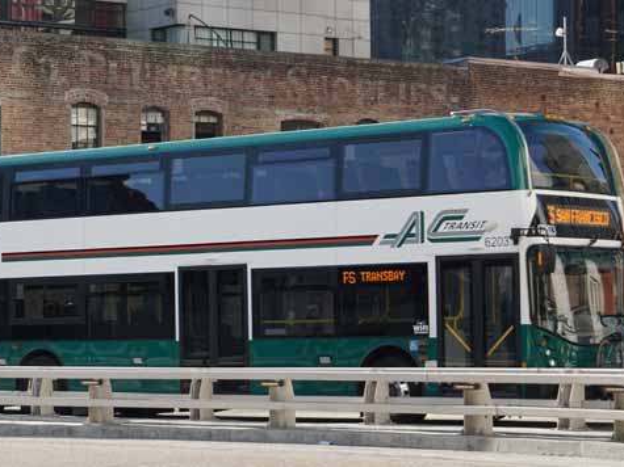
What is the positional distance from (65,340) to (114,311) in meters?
1.05

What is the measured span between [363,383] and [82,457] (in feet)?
21.1

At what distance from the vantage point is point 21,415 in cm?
2463

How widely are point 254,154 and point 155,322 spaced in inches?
116

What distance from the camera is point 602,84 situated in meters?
50.7

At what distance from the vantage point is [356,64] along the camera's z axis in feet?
151

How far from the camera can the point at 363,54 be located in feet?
192

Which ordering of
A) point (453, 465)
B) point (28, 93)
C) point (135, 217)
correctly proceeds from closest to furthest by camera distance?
point (453, 465) → point (135, 217) → point (28, 93)

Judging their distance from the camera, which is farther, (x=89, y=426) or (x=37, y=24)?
(x=37, y=24)

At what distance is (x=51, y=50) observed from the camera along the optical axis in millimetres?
40940

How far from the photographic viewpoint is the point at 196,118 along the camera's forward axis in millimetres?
43380

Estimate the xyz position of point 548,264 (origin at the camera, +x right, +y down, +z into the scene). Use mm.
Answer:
(2930, 383, 22501)

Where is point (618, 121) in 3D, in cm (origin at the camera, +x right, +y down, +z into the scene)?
(859, -315, 5100)

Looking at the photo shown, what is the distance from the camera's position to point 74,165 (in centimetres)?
2684

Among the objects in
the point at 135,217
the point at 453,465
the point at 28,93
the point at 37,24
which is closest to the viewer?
the point at 453,465

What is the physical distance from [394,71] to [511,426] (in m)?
25.0

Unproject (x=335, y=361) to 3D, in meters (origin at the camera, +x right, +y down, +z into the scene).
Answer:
(0.32, 1.71, 24.19)

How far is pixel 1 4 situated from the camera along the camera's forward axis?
6027 cm

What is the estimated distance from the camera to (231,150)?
25.2 meters

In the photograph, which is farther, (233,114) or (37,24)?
(37,24)

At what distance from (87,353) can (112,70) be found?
16.2 m

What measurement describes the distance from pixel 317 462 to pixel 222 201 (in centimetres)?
856

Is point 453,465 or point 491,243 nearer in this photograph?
point 453,465
